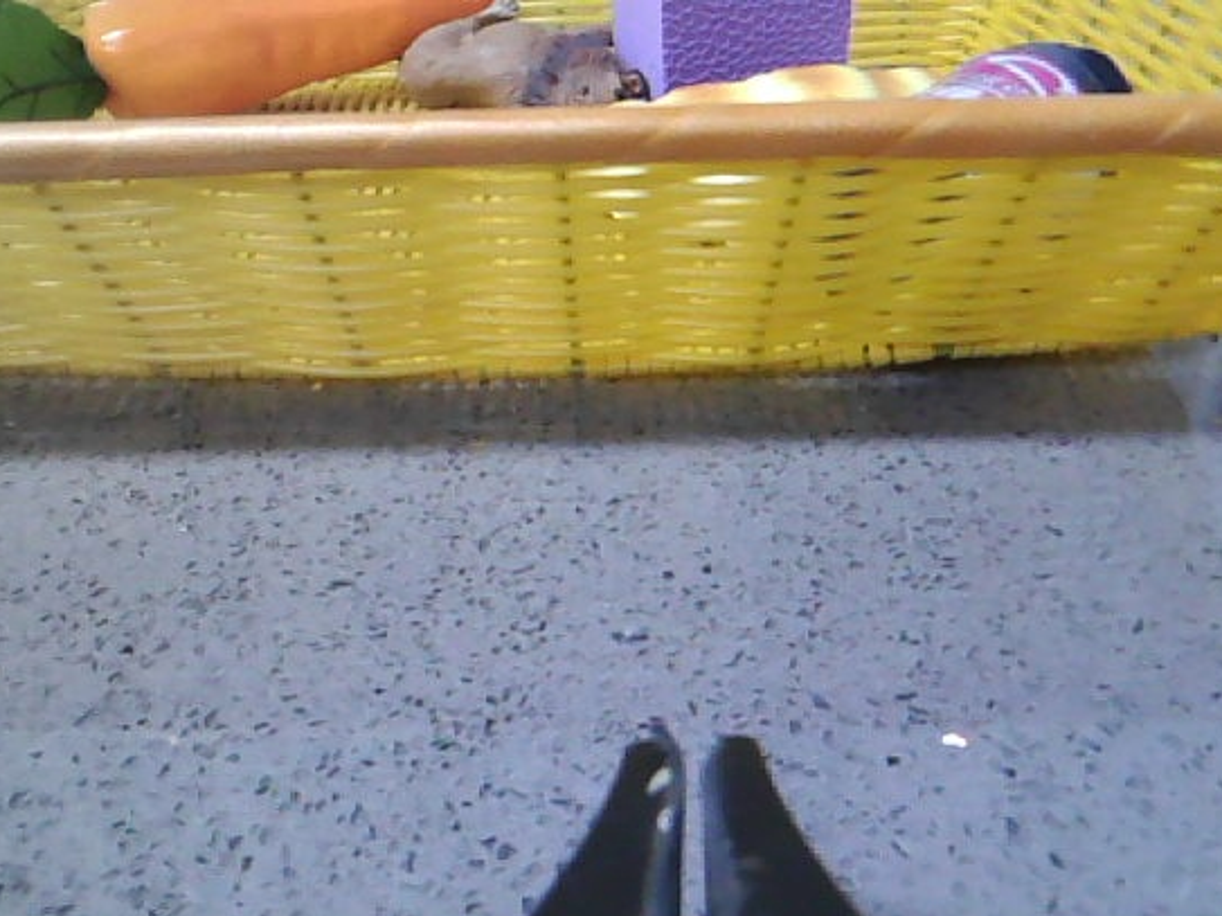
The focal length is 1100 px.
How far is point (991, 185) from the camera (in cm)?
20.1
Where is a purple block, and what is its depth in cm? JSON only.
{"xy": [683, 43], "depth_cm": 32.2}
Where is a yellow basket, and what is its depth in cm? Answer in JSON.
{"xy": [347, 230], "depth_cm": 20.5}
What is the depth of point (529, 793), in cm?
17.0
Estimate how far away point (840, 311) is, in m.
0.234
